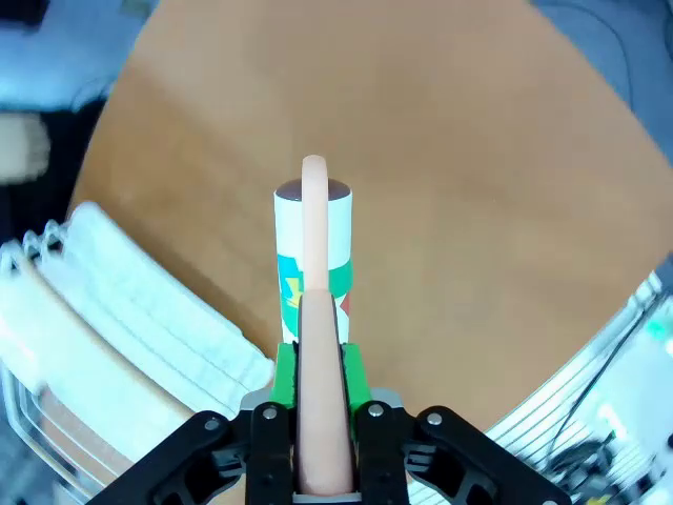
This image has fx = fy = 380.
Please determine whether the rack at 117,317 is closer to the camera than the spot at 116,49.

yes

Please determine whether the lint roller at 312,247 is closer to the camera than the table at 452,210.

yes

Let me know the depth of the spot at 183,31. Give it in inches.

about 12.3 in

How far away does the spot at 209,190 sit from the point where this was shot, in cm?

about 37.3 cm

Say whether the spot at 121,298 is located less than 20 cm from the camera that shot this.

no

